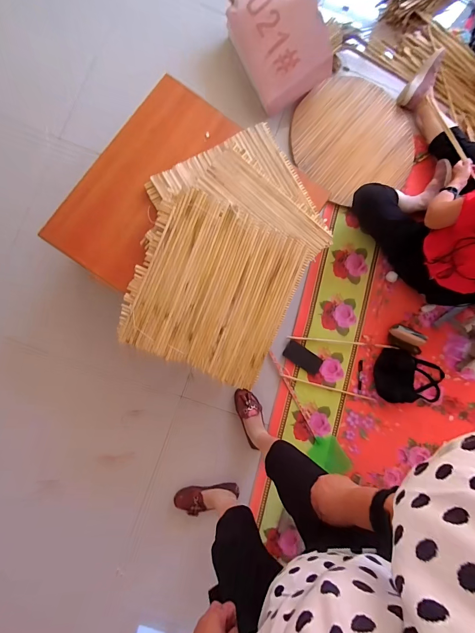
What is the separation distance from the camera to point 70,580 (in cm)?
169.9

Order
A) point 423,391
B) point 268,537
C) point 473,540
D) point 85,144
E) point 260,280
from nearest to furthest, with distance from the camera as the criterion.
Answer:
point 473,540 < point 260,280 < point 268,537 < point 423,391 < point 85,144

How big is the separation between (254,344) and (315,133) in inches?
40.30

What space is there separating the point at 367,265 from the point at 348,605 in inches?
50.64

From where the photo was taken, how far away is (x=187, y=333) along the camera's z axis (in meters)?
0.964

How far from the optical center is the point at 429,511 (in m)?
0.224

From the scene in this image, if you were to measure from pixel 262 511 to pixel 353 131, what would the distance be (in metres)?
1.684

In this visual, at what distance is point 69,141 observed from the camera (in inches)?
56.92

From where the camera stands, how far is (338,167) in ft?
4.426

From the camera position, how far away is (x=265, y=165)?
3.420 ft

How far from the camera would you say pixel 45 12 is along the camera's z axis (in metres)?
1.401

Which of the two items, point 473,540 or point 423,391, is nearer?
point 473,540

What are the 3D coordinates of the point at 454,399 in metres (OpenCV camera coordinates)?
(0.959, 0.368, 1.334)

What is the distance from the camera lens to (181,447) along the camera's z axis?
122.6cm

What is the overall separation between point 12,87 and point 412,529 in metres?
1.763

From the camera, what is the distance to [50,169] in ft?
4.577

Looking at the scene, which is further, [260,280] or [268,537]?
[268,537]

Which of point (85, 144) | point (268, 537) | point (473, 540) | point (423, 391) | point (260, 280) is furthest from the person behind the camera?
point (85, 144)

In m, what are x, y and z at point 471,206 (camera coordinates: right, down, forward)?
(0.703, -0.329, 0.905)

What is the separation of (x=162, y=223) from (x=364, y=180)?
95.0cm

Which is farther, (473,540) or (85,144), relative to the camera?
(85,144)

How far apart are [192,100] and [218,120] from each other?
0.106 meters

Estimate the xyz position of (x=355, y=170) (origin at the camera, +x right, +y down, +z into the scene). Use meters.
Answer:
(0.532, -0.657, 1.354)
